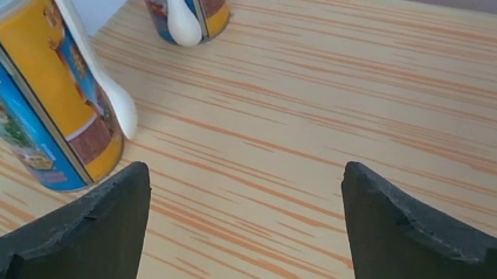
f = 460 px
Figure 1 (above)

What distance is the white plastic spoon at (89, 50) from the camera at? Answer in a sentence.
Measured from the camera, the white plastic spoon at (89, 50) is 0.255 meters away.
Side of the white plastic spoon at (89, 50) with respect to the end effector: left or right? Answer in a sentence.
From the hand's current position, the white plastic spoon at (89, 50) is to the left.
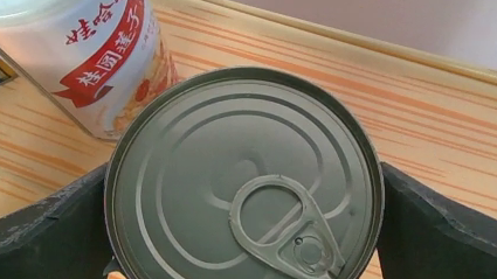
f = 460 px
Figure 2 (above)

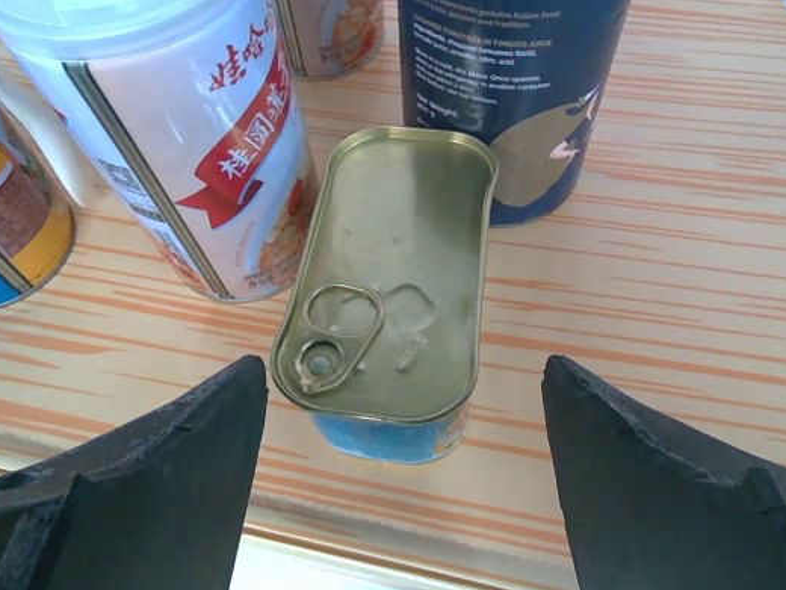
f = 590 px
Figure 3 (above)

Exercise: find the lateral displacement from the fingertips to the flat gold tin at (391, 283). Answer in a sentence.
Laterally, the flat gold tin at (391, 283) lies away from the gripper tips by 0.003 meters to the left.
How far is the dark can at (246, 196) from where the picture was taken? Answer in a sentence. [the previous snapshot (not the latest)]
Along the camera's viewing axis, the dark can at (246, 196) is 0.118 meters out.
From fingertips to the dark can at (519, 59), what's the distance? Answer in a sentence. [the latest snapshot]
The dark can at (519, 59) sits 0.093 meters from the gripper's fingertips.
